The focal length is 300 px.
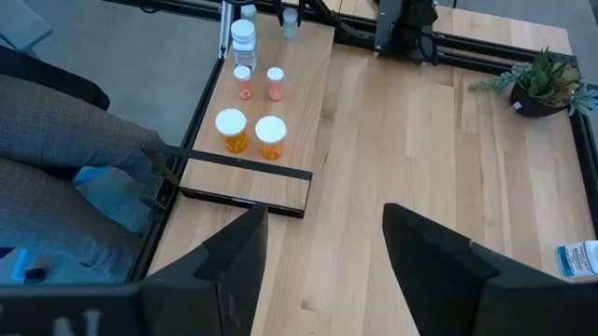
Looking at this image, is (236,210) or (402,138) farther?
(402,138)

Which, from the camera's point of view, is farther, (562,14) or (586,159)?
(562,14)

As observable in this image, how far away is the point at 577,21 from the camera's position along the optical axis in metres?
1.87

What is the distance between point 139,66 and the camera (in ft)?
5.26

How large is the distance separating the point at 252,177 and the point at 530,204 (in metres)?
0.49

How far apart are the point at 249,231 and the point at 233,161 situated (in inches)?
10.63

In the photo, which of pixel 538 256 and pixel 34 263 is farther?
pixel 34 263

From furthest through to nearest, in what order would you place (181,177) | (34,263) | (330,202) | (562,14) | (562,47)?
(562,14), (34,263), (562,47), (330,202), (181,177)

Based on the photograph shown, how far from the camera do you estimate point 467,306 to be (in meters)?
0.06

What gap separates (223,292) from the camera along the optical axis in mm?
61

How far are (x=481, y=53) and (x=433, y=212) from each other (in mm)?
407

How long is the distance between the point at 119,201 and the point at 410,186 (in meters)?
1.17

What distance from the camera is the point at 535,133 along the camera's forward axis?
60.2 centimetres

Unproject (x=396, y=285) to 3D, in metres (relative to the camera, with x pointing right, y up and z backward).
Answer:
(0.150, -0.188, -0.467)

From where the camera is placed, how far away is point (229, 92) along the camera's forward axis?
1.789 ft

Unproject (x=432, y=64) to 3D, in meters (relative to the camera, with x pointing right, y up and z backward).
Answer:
(0.292, 0.220, -0.665)

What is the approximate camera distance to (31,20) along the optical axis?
676 mm

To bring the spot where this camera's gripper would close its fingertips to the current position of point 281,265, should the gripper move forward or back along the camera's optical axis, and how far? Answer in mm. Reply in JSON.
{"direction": "forward", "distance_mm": 361}

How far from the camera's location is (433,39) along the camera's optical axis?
63.5 cm

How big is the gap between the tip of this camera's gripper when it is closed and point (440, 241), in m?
0.04

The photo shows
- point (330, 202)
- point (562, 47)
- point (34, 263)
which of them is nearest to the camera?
point (330, 202)

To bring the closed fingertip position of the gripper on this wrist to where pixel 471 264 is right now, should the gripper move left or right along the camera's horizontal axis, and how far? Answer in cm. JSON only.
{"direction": "right", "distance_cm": 2.6}

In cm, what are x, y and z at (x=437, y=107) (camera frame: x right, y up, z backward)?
(28.1, 11.6, -61.5)

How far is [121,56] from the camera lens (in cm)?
163.1

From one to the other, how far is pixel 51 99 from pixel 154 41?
1276 millimetres

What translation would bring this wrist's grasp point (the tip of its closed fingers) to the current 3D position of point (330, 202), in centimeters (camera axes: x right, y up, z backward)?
(4.1, -4.6, -40.9)

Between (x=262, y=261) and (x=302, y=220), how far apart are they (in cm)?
41.6
